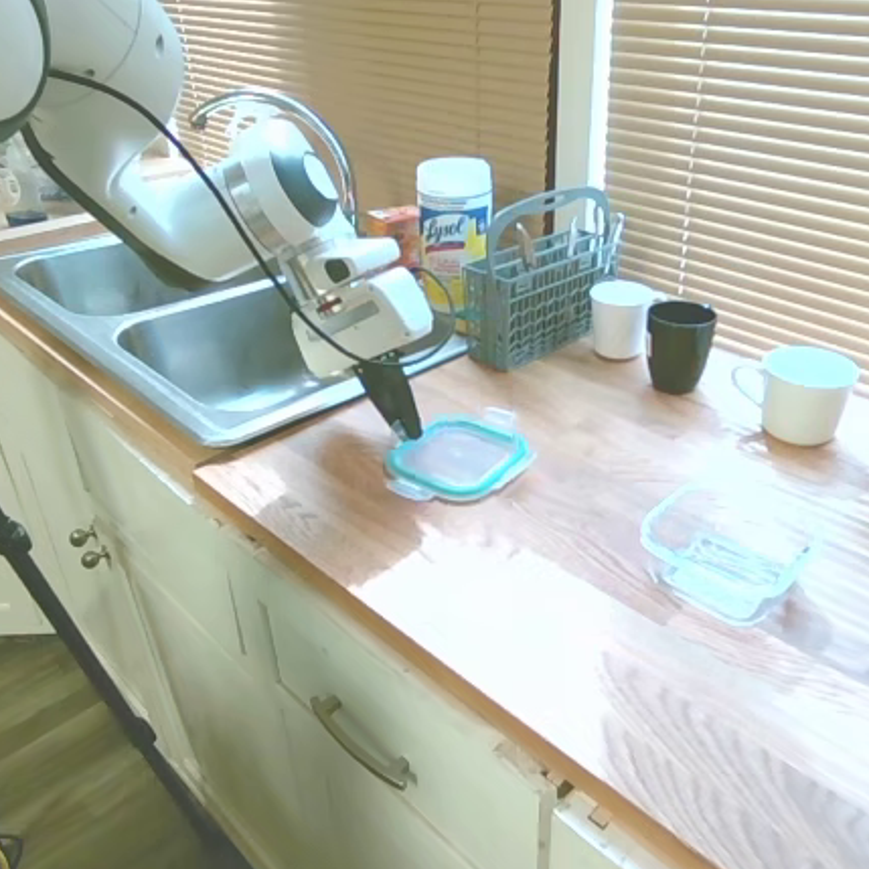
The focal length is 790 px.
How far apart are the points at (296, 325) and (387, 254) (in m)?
0.17
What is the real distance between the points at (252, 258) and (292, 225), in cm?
5.3
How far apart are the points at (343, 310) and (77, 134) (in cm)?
34.2
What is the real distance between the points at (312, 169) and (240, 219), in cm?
8.2
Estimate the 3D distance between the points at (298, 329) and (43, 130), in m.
0.39
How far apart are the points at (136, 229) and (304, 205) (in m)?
0.14
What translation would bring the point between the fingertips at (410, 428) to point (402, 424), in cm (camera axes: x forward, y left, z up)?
0.0, 0.9, 0.5
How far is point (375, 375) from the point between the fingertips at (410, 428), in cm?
7.0
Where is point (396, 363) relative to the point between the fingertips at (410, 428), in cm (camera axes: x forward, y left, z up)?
-3.2, 1.1, 7.0
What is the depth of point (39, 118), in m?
0.51
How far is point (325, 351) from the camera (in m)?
0.88
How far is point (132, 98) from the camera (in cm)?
49.7
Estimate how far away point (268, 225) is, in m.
0.70
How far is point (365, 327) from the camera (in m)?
0.82
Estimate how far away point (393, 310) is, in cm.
77.0
